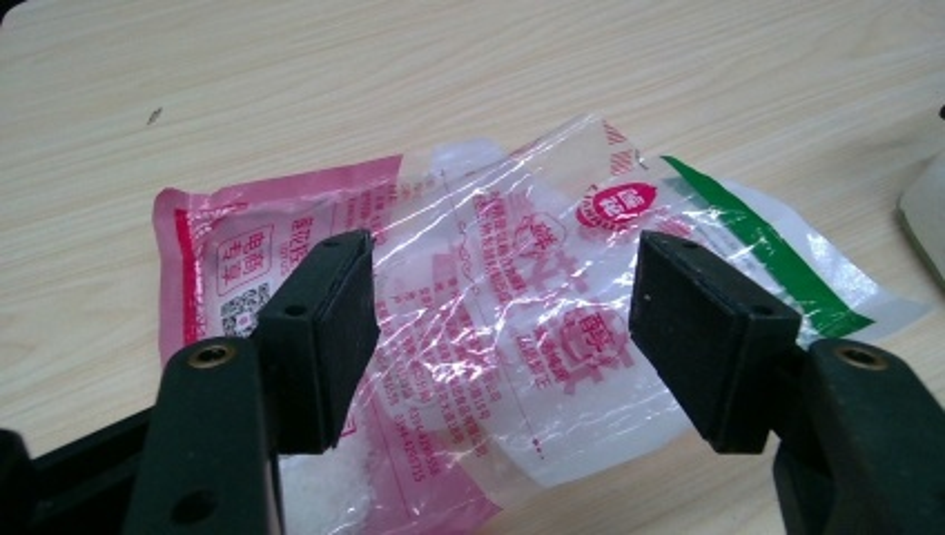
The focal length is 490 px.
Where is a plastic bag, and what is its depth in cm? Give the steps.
Location: (513, 397)
Edges: (511, 155), (567, 480)
Span in the image = √((567 - 511)² + (480 - 155)²) = 330 px
Actual span ≈ 10.5 cm
Distance = focal length × actual span / span in the image = 490 × 10.5 / 330 = 15.6 cm
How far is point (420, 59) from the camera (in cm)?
30.6
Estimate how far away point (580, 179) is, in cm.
17.9
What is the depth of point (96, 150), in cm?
27.0
